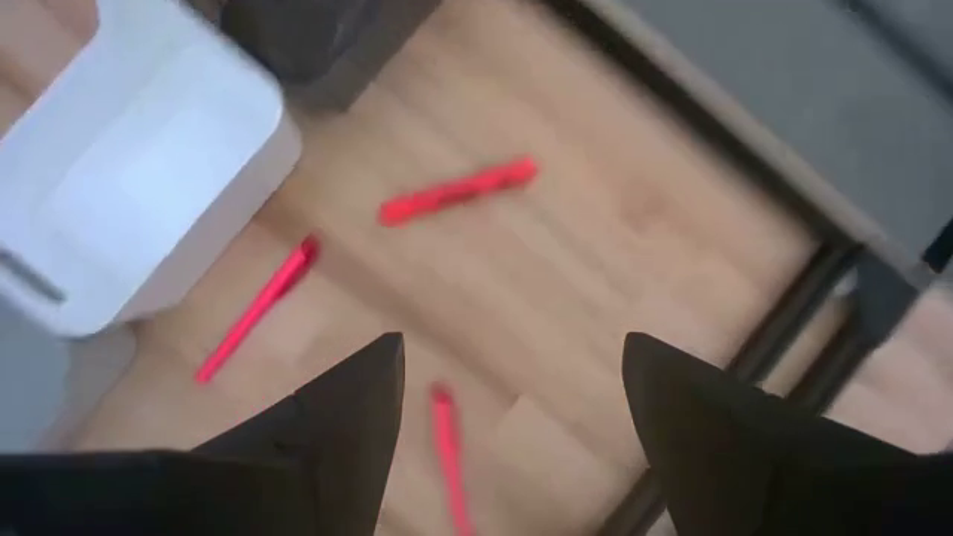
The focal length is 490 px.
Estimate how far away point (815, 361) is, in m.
0.393
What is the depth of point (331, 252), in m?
0.371
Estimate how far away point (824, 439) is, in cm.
6.2
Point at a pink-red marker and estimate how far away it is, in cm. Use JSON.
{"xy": [441, 399], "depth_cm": 37.2}
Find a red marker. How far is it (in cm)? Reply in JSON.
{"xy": [303, 258], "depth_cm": 36.1}
